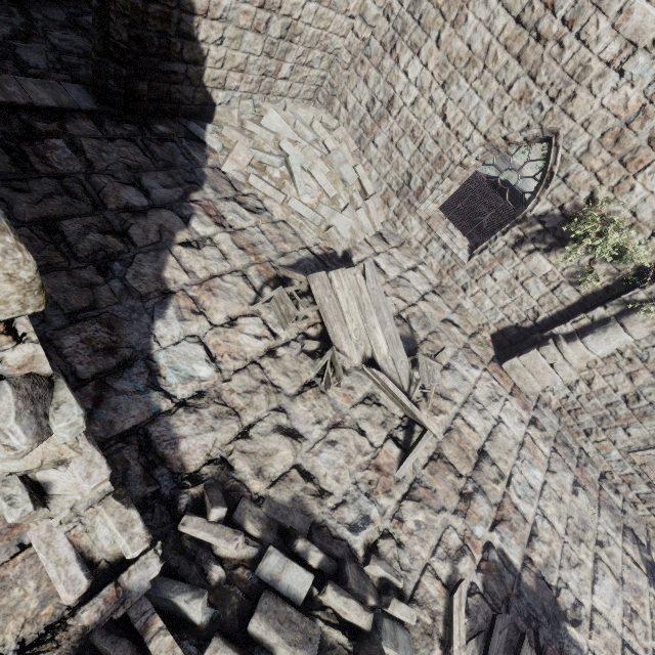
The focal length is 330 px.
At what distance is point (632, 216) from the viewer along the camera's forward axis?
664 cm

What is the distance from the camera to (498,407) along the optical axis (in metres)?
7.93

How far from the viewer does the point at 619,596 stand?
6789 mm

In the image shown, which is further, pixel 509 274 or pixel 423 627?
pixel 509 274

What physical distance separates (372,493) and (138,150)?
298 inches

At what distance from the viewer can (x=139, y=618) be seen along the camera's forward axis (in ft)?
9.67

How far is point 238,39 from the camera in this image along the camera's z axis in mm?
6836

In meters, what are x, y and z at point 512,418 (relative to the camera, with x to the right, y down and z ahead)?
(4.51, 2.21, 7.99)

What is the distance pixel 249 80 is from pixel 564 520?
40.4ft

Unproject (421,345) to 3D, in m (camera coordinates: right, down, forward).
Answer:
(2.21, 0.42, 7.73)

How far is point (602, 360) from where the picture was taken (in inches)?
302

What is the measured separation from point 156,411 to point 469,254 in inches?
329

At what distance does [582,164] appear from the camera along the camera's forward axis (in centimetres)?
679

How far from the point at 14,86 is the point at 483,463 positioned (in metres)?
10.9

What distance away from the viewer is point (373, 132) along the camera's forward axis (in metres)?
9.27

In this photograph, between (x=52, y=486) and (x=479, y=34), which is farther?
(x=479, y=34)

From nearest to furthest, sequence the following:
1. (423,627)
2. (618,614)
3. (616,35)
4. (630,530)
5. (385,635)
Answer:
(385,635), (423,627), (616,35), (618,614), (630,530)

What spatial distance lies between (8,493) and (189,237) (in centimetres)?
452

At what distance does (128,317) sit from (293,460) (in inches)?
126

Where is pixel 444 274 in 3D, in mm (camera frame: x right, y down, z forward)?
(3438, -1547, 9609)

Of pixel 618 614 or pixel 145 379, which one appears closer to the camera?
pixel 145 379

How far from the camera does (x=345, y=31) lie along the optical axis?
8289 mm

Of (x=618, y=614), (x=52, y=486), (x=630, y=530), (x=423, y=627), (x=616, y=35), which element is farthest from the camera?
(x=630, y=530)
